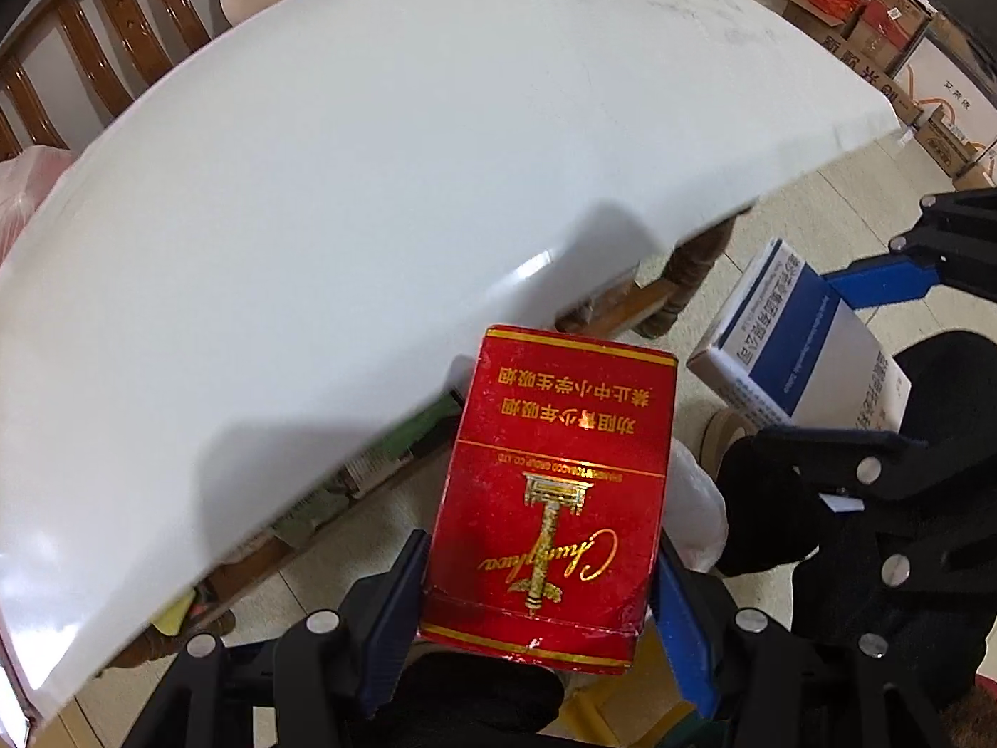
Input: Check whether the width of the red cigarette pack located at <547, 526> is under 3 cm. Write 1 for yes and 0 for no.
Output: 0
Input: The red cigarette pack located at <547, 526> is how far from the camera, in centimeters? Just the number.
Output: 9.9
